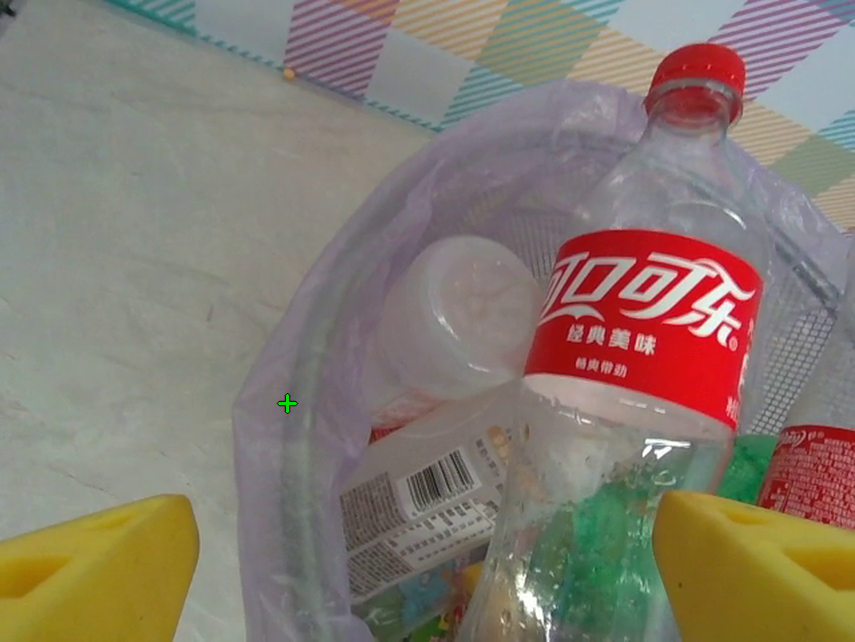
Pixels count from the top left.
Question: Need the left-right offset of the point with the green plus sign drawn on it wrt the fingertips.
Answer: 0.031 m left

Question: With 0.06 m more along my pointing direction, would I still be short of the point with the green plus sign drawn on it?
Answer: No

